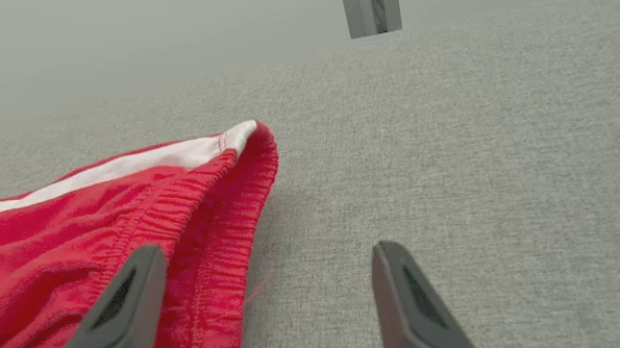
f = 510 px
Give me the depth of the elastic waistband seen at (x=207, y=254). The depth is 0.185 m.
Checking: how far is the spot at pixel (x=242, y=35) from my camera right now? Maybe 0.699 m.
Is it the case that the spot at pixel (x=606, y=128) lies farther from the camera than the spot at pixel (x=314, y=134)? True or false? false
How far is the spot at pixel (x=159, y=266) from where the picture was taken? Estimated at 0.097 m.
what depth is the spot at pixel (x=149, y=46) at Around 0.715 m.
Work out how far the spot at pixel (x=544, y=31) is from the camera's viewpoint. I'd estimate 0.313 m.
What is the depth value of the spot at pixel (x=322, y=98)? 0.308 m, roughly.
